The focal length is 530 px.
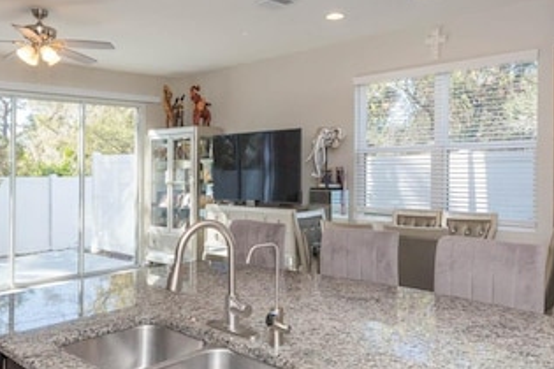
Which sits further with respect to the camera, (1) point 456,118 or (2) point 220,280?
(1) point 456,118

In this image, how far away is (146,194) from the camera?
23.5 feet

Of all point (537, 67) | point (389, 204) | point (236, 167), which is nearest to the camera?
point (537, 67)

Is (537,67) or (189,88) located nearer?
(537,67)

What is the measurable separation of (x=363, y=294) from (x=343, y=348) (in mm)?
660

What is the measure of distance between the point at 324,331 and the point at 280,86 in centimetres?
468

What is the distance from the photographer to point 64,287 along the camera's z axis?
7.46ft

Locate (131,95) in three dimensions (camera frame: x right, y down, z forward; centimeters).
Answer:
(-191, -116, 687)

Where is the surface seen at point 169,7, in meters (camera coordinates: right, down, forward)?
(-0.86, -1.41, 4.20)

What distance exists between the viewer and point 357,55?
17.4ft

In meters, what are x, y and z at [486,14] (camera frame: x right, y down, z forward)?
(1.72, -1.40, 4.40)

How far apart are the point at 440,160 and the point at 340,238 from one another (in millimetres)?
2359

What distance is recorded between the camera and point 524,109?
4.26m

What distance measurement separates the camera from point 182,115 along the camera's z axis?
7.23m

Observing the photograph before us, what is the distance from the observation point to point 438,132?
4776 mm

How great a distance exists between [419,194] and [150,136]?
148 inches

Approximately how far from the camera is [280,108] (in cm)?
606

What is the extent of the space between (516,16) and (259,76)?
2935 mm

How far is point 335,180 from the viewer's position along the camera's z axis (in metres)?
5.41

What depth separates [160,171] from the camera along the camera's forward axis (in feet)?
23.1

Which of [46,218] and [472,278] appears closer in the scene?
[472,278]

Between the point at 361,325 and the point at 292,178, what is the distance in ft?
12.9

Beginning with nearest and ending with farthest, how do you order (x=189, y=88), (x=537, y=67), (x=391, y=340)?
(x=391, y=340) < (x=537, y=67) < (x=189, y=88)
